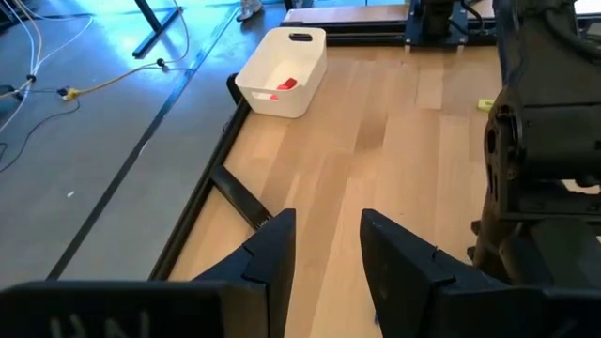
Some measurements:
The spot at pixel (147, 103) or the spot at pixel (70, 55): which one is nearer the camera?
the spot at pixel (147, 103)

How much is the distance from the spot at pixel (53, 151) to the spot at pixel (70, 55) (centimetres)?
133 centimeters

Give the 3D distance separating the spot at pixel (16, 77) and the spot at pixel (147, 103). Measure in centimetres.
172 centimeters

is the spot at pixel (521, 57) behind the spot at pixel (23, 85) depth-wise
no

Is the spot at pixel (53, 151) more than 290 centimeters from where the picture was taken?
no

Of the spot at pixel (16, 77) and the spot at pixel (239, 47), which is a longer way from the camera?
the spot at pixel (16, 77)

